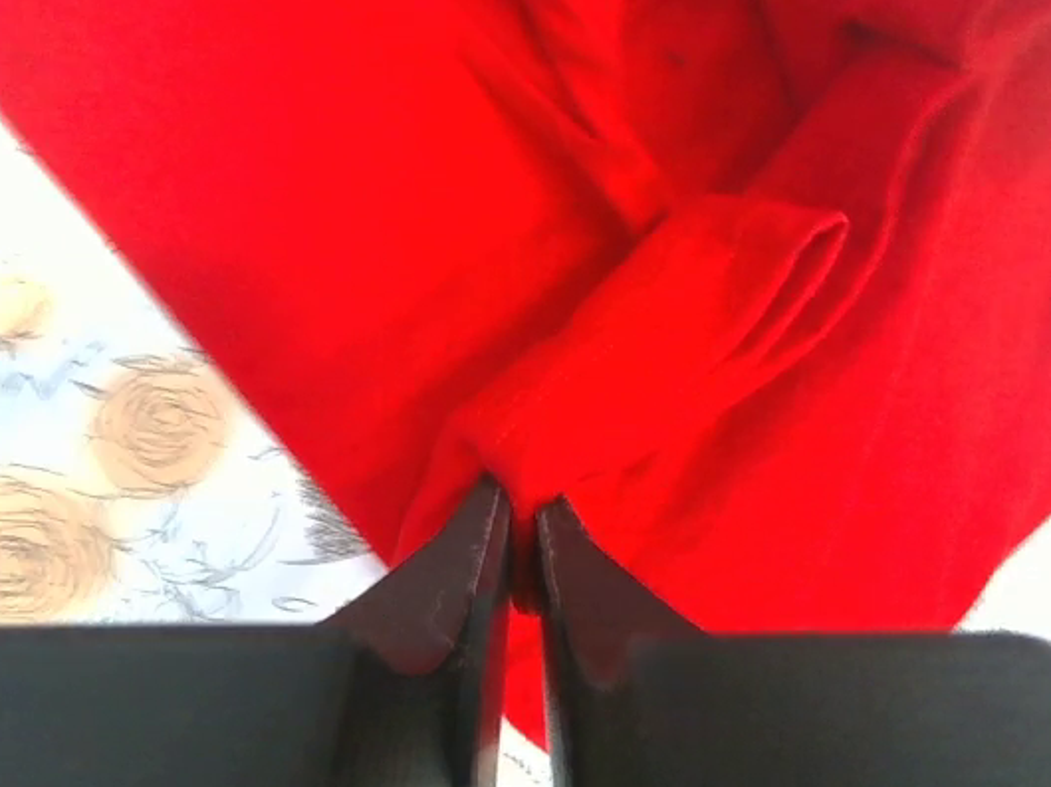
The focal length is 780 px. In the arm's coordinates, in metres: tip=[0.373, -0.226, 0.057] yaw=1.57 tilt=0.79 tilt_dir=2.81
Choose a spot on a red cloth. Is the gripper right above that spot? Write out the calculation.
Red cloth: at (742, 232)
Going straight down, the gripper lands at: (471, 454)
Offset right in the picture ≈ 0.044 m
Offset up in the picture ≈ 0.050 m
Picture right, in the arm's axes = (cos(yaw), sin(yaw)) = (cos(1.57), sin(1.57)) = (0.001, 1.000)
Picture up, in the arm's axes = (-sin(yaw), cos(yaw)) = (-1.000, 0.001)
Move = offset right × picture right + offset up × picture up = 0.044 × (0.001, 1.000) + 0.050 × (-1.000, 0.001) = (-0.050, 0.044) m
Goal = tip + move = (0.373, -0.226) + (-0.050, 0.044) = (0.323, -0.182) m
Length of the move = √((-0.050)² + 0.044²) = 0.067 m
Lined up (within 0.02 m)? 0.067 ≥ 0.02, so no
